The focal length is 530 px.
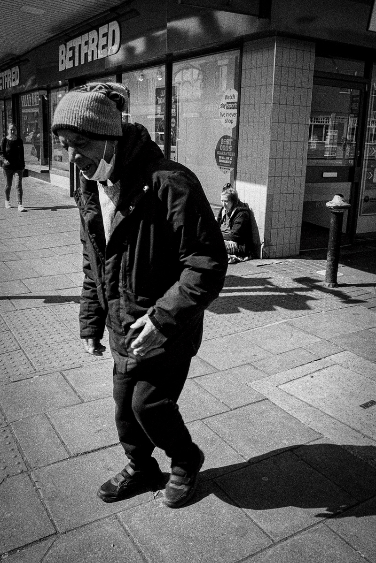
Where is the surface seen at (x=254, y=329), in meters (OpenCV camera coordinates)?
(0.64, 0.45, 5.02)

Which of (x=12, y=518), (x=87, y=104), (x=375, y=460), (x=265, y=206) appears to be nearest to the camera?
(x=87, y=104)

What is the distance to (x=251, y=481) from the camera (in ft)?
9.29

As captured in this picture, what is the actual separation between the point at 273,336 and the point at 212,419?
1619 mm

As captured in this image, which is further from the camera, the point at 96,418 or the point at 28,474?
the point at 96,418

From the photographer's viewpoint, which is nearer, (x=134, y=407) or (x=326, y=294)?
(x=134, y=407)

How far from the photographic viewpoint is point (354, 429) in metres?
3.34

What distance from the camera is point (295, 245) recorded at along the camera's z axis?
7758 mm

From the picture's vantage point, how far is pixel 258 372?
13.5ft

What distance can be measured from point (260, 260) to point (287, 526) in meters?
5.17

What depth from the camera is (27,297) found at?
5.81m

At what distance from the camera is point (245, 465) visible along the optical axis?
2.96m

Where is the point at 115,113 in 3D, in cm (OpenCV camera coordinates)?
(-30, -71, 222)

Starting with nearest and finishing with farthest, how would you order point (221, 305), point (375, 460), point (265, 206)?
point (375, 460) → point (221, 305) → point (265, 206)

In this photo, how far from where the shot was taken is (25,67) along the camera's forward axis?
644 inches

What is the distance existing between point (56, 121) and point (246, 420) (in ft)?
7.21

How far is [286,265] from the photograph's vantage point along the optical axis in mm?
7285

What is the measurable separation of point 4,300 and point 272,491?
3.94m

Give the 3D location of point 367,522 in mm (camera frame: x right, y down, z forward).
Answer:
(862, 1160, 2537)

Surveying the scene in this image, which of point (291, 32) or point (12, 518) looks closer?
point (12, 518)

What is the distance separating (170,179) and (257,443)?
179 cm

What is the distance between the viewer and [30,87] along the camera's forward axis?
631 inches

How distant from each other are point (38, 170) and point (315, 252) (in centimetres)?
1168
